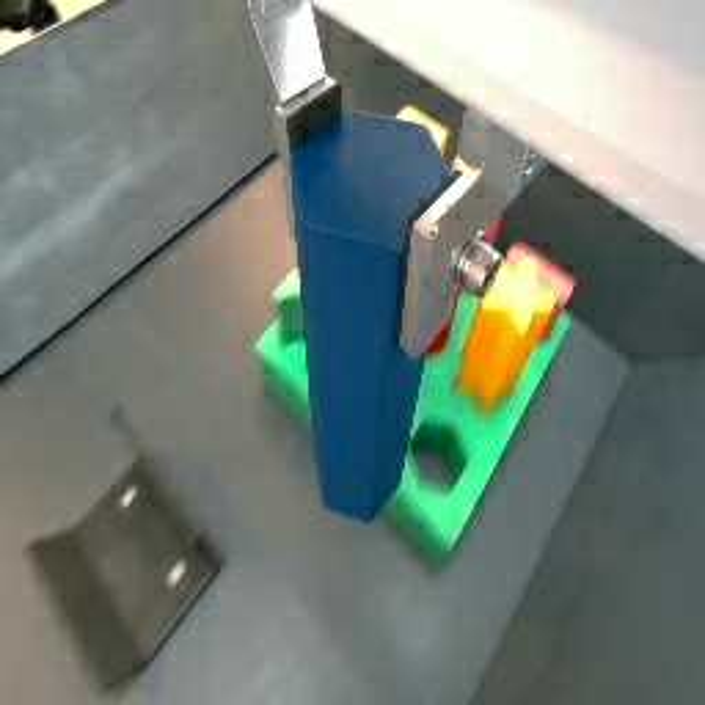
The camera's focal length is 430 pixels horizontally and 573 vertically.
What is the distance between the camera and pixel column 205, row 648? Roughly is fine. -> I'd estimate 14 inches.
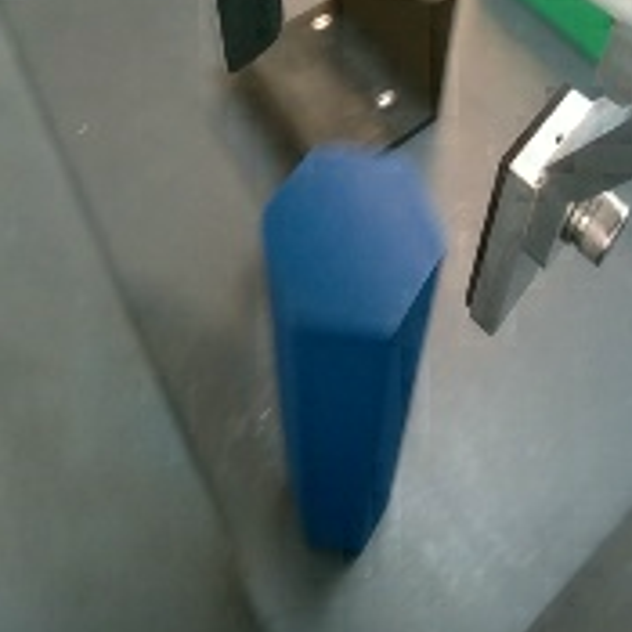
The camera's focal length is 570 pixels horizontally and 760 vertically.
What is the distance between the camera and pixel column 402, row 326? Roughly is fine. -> I'd estimate 6 inches.
